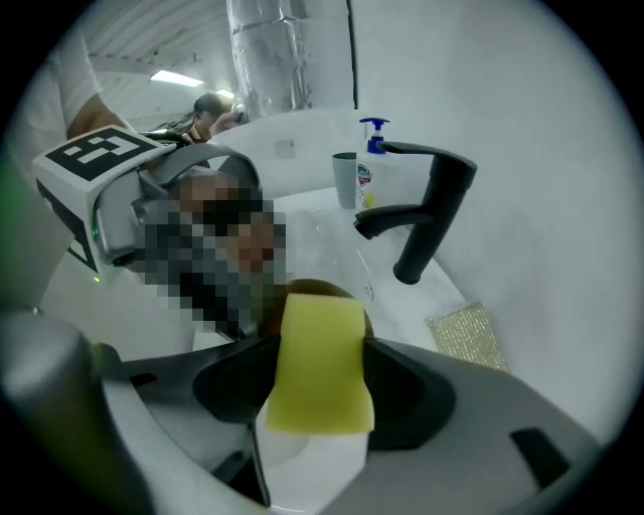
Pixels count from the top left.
Distance of point 308,262 from the lens? No need to be exact. Answer: 29cm
Which object has the greater depth, point 289,229 or point 296,341? Answer: Point 289,229
distance from camera to point 407,235? No need to be exact. Answer: 28cm
From where this photo was taken, how far away is point 431,161? No need to be exact. Answer: 21cm
